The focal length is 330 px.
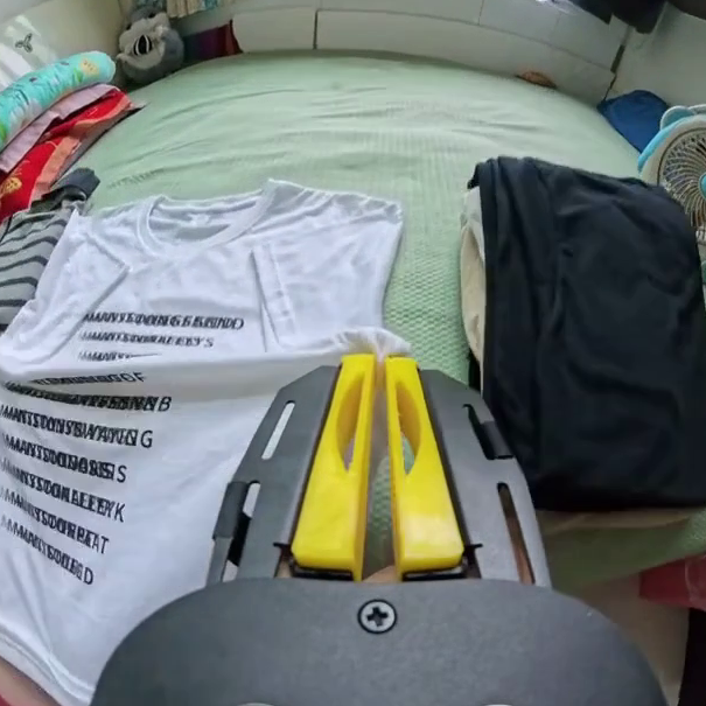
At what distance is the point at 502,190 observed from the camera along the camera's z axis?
0.871 ft

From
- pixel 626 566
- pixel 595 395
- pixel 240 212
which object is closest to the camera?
pixel 595 395

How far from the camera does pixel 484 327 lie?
24.2 cm

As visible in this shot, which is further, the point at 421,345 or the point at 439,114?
the point at 439,114

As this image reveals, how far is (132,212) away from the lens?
1.424 feet

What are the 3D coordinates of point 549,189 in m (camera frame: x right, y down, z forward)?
(0.183, -0.160, 0.255)

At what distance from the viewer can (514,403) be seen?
184 mm

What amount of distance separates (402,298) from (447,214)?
0.164 m

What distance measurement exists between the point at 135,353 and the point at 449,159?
1.794ft

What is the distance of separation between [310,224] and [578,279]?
0.318 meters

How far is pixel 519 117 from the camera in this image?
26.69 inches

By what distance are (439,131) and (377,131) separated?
0.428ft

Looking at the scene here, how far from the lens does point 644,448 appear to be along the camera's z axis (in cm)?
15.9

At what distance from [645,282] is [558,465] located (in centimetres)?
21.4

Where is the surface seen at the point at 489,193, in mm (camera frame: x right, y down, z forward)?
(128, -157, 278)

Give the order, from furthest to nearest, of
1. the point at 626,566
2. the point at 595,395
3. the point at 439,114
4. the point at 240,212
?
1. the point at 439,114
2. the point at 240,212
3. the point at 626,566
4. the point at 595,395

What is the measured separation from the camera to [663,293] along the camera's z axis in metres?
0.220

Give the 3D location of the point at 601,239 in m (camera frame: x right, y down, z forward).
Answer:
(0.223, -0.108, 0.234)

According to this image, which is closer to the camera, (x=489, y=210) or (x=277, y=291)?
(x=489, y=210)

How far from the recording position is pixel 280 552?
59 millimetres

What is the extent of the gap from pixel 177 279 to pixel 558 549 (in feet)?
1.643

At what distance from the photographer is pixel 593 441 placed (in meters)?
0.160

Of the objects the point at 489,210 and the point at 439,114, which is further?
the point at 439,114
